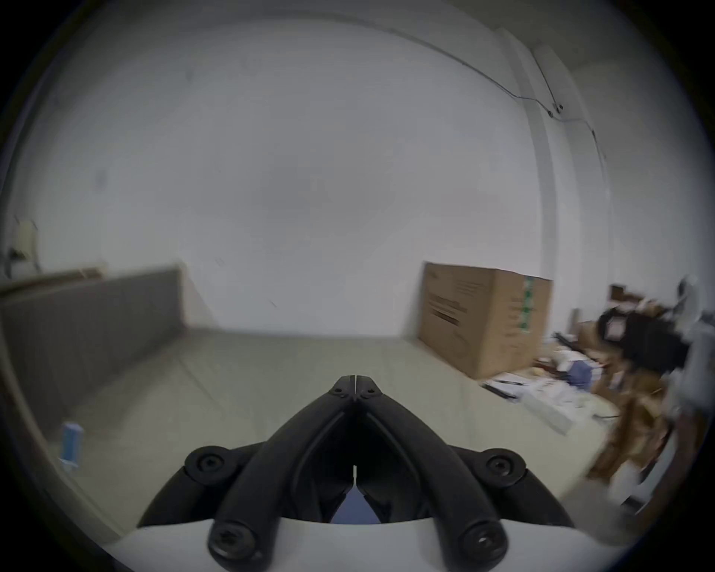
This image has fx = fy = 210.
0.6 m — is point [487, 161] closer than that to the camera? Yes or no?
No.
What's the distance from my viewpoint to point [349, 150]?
Approximately 1.12 m.
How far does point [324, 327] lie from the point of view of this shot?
Approximately 1.24 m.
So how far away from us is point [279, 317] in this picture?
Approximately 1.18 m.
